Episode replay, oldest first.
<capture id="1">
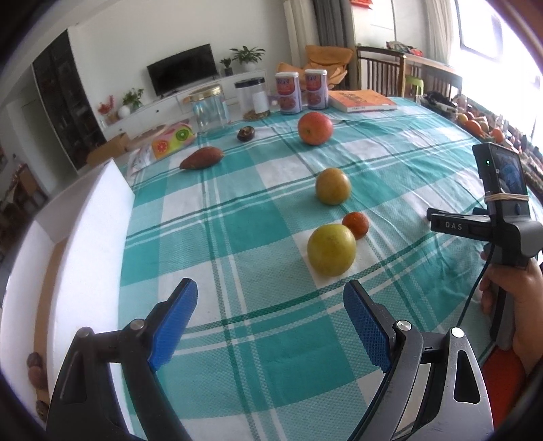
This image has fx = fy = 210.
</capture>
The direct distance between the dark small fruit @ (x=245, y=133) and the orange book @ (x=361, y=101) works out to 374 mm.
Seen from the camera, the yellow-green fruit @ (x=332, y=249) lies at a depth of 184 mm.
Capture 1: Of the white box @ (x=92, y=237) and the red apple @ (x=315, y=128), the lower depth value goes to the white box.
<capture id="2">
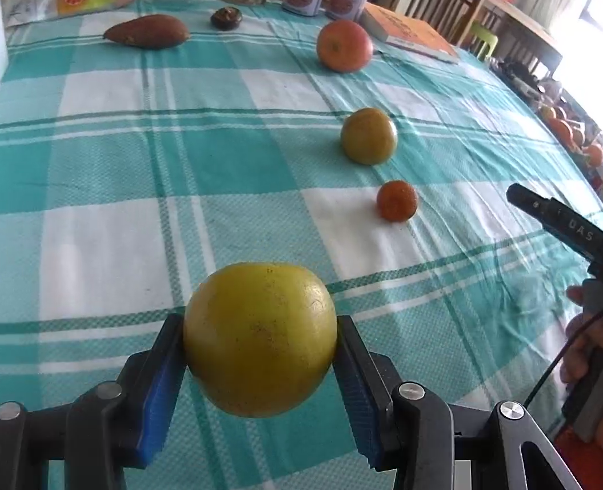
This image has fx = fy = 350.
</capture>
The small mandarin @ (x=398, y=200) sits 253 mm from the camera.
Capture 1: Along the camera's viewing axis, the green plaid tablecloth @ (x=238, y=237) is 260 mm out.
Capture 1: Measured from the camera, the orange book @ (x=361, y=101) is 500 mm away.
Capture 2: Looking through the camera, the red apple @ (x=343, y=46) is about 360 mm away.
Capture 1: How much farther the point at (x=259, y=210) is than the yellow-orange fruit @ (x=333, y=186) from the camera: 38 mm.
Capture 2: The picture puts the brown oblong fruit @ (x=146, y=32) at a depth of 295 mm.
